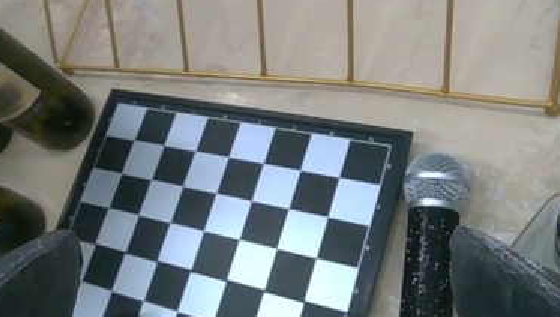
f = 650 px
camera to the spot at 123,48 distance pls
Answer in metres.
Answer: 0.712 metres.
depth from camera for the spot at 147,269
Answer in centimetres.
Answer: 57.7 centimetres.
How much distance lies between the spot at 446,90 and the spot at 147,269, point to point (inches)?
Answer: 12.0 inches.
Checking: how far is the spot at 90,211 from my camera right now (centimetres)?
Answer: 62.2 centimetres.
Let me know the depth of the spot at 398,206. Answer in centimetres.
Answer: 53.2 centimetres.
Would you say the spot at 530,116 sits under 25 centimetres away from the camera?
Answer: No.
